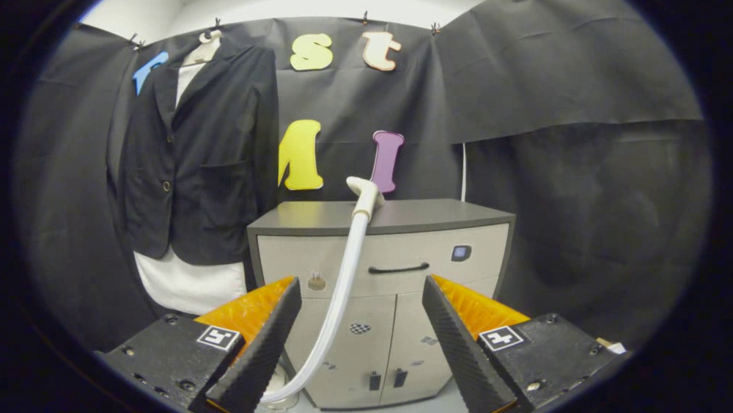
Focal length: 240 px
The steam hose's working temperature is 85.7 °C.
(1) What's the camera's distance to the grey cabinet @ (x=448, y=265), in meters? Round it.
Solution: Roughly 0.43 meters from the viewpoint.
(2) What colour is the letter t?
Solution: Pale peach with an orange edge
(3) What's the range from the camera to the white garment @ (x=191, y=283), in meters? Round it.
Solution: 0.39 meters or so.
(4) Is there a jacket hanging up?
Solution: Yes, there is.
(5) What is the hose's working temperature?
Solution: 85.7 °C
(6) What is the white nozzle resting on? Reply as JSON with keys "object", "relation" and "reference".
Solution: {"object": "white nozzle", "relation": "on", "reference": "cabinet"}
